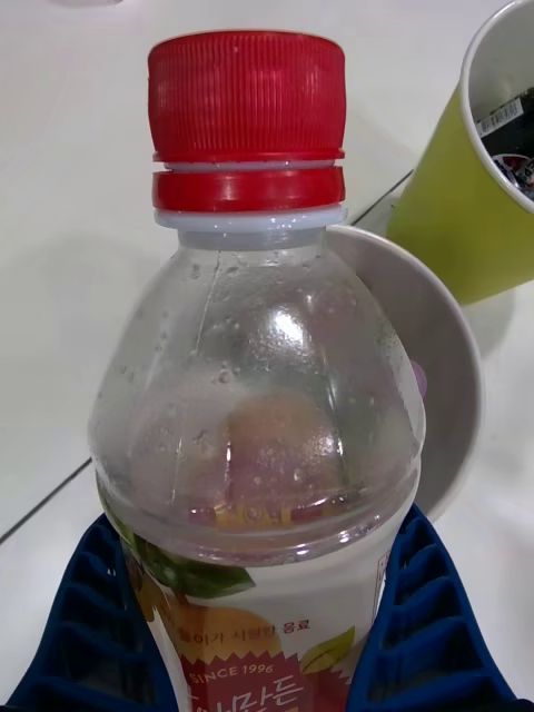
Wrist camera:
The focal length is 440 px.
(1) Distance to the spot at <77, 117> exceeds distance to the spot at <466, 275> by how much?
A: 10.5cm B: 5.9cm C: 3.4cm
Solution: A
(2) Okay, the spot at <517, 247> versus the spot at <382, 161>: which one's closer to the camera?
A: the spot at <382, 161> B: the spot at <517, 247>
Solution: B
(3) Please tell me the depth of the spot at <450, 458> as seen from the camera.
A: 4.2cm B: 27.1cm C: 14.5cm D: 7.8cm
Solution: B
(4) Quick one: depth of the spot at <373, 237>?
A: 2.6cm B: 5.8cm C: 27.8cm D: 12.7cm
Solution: C
